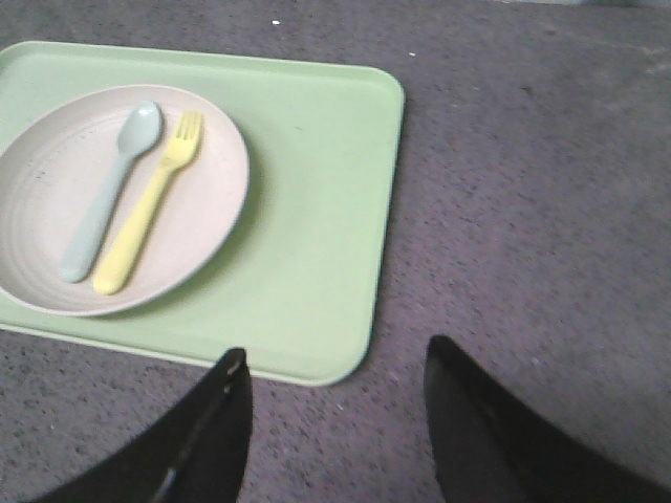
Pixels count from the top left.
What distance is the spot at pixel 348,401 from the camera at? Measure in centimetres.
31.1 cm.
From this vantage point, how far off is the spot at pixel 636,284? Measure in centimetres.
33.5 cm.
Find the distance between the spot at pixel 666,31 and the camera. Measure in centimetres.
44.7 cm.
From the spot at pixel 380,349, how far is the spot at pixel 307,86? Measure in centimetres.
23.7 cm.
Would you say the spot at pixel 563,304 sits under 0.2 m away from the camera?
No.
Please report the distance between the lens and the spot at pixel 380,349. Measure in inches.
12.8 in.
